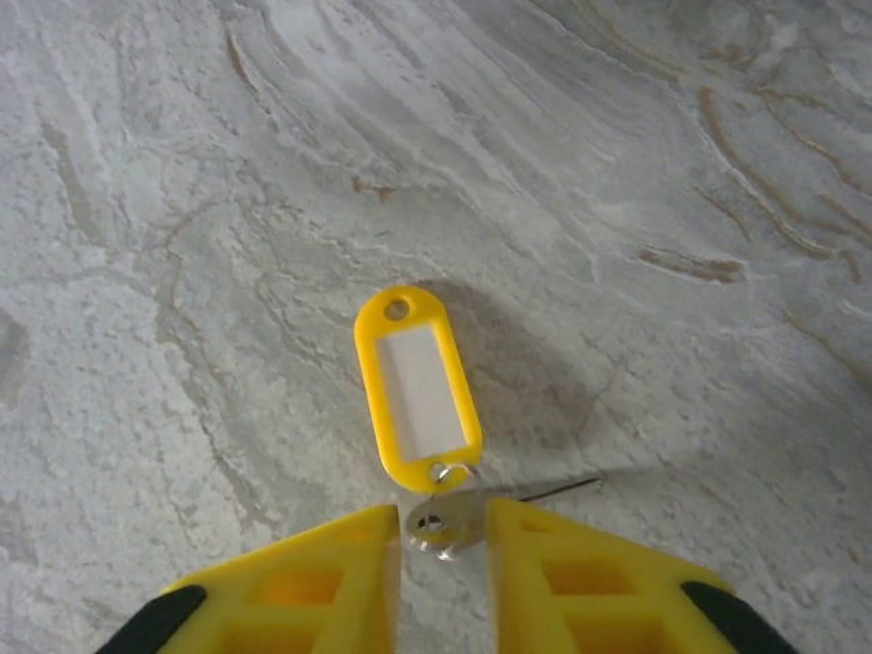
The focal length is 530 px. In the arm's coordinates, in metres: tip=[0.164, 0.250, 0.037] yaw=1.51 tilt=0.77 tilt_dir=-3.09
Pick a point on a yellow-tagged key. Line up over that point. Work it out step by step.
Yellow-tagged key: pixel (443, 522)
Spot straight below the gripper: (453, 524)
Offset right in the image ≈ -0.002 m
Offset up in the image ≈ 0.001 m
Image right, in the arm's axes = (cos(yaw), sin(yaw)) = (cos(1.51), sin(1.51)) = (0.061, 0.998)
Image up, in the arm's axes = (-sin(yaw), cos(yaw)) = (-0.998, 0.061)
Move = offset right * image right + offset up * image up = -0.002 * (0.061, 0.998) + 0.001 * (-0.998, 0.061) = (-0.001, -0.002) m
Goal = tip + move = (0.164, 0.250) + (-0.001, -0.002) = (0.163, 0.248) m
Length of the move = sqrt((-0.001)^2 + (-0.002)^2) = 0.002 m
Lined up before the move (within 0.02 m)? 0.002 < 0.02, so yes
